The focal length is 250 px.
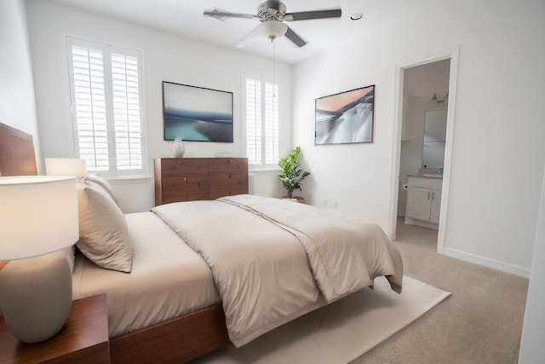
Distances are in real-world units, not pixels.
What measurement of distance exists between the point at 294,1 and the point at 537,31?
2361mm

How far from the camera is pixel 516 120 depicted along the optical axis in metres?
2.49

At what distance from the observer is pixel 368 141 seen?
380 centimetres

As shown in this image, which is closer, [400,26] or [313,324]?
[313,324]

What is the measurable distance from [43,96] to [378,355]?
13.5 feet

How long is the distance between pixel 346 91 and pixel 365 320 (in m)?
3.37

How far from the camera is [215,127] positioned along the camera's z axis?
4.17 metres

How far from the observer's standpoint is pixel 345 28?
3475 millimetres

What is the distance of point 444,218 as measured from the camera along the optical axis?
3051 millimetres

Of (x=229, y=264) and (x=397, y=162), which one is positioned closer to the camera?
(x=229, y=264)

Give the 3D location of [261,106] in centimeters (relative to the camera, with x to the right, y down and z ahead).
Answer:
(-21, -140, 468)

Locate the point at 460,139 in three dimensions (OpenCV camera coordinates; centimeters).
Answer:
(214, -49, 288)

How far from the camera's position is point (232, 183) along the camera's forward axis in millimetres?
3984

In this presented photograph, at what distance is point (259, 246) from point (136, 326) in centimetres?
70

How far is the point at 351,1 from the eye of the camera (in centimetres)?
284

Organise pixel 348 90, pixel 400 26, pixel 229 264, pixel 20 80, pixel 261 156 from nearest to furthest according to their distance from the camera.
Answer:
pixel 229 264 → pixel 20 80 → pixel 400 26 → pixel 348 90 → pixel 261 156

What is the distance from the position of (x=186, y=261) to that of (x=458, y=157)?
3107 millimetres

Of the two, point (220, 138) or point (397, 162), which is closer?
point (397, 162)

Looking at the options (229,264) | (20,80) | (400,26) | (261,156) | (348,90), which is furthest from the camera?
(261,156)

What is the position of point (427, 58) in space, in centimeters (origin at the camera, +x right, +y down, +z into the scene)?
(190, -151, 309)

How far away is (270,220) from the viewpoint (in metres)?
2.04

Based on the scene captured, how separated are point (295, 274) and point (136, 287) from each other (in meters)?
0.84

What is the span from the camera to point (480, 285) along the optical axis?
2344 millimetres
